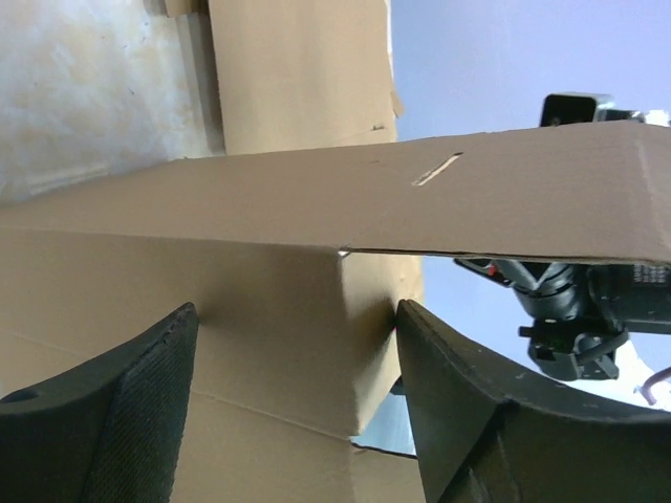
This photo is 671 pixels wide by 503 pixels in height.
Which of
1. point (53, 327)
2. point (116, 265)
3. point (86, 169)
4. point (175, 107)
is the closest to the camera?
point (116, 265)

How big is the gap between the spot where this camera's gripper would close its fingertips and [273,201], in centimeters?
4.5

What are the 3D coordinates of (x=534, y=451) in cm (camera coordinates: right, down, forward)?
(2.8, 2.8, 6.6)

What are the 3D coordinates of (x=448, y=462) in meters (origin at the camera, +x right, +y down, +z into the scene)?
(0.025, 0.047, 0.103)

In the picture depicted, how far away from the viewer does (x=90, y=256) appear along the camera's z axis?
168 mm

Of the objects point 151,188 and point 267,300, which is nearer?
point 267,300

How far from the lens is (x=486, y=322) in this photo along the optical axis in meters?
0.921

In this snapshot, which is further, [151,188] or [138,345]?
[151,188]

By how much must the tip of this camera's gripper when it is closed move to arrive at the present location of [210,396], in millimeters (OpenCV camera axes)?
(-31, 30, 3)

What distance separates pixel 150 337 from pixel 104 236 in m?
0.073

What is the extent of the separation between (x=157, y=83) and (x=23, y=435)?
37.0 cm

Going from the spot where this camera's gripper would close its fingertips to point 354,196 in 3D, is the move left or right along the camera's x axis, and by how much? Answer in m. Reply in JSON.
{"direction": "right", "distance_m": 0.018}

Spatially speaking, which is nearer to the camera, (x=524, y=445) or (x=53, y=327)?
(x=524, y=445)

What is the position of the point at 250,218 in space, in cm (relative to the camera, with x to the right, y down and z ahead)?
(-2.9, -1.1, 15.2)

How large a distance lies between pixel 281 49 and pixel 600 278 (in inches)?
14.06

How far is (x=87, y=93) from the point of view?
314 millimetres

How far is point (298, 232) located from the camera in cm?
13.0

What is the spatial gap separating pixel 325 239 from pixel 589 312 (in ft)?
1.130

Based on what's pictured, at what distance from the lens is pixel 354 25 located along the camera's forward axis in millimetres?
588

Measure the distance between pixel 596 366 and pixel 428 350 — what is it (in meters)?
0.361

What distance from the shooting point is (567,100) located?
35.0cm

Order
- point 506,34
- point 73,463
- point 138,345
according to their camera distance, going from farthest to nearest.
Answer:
point 506,34 → point 138,345 → point 73,463

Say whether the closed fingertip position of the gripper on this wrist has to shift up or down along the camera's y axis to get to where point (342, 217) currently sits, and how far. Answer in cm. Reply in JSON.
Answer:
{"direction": "up", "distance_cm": 3.0}

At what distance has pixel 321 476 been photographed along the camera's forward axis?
0.459ft

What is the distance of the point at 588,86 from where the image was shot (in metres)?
0.690

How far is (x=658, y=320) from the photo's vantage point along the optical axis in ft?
1.125
